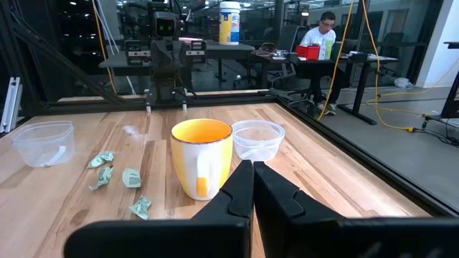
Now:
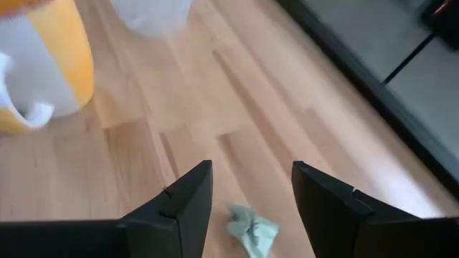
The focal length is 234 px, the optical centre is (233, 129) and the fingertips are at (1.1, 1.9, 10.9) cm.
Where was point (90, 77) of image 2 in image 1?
[227, 174]
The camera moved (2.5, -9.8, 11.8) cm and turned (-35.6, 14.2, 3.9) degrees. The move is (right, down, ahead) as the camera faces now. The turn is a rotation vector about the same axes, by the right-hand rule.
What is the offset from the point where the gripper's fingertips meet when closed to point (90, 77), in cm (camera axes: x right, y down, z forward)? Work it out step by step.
Same point in image 1: (227, 174)
Lens distortion: small
Corrected for the turn = (227, 174) rotated by (35.6, -14.2, -3.9) degrees = (160, 22)
Disparity in x = 160 - 90 = 70 px
Pixels from centre = 160 - 233 = -73 px
Depth = (focal length * move right - pixels from centre * move ahead) / disparity = (234 * 2.5 - (-73) * 11.8) / 70 = (585 - (-861.4)) / 70 = 1446.4 / 70 = 20.7 cm
Right of the camera ~ -12.9 cm
Down from the camera ~ -4.7 cm
From the fingertips = (right, down, depth) - fingertips = (-12.9, -4.7, 20.7) - (1.1, 1.9, 10.9) = (-14.0, -6.6, 9.8) cm
Between the fingers? no
